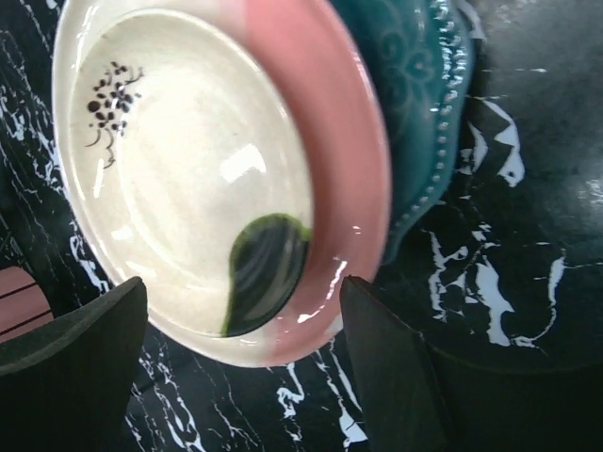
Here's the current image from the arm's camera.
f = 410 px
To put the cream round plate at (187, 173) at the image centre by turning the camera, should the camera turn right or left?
left
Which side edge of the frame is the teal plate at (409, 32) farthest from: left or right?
left
